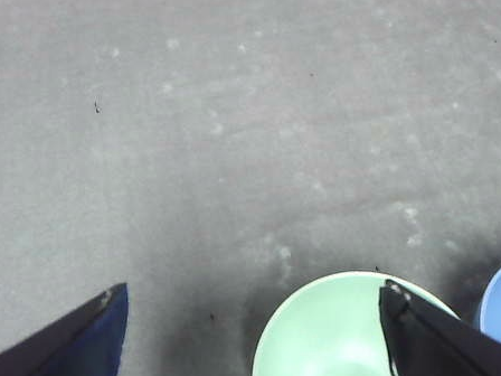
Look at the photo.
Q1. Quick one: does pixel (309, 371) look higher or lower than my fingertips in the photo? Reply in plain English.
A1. In the photo, pixel (309, 371) appears lower than the fingertips.

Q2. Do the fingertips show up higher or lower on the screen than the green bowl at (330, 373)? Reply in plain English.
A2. The fingertips are higher in the image.

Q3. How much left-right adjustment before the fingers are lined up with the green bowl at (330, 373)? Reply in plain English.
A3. That's 57 mm to the right.

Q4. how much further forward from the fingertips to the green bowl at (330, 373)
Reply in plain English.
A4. 199 mm ahead.

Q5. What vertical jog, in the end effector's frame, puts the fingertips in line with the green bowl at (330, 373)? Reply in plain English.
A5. Move 189 mm down.

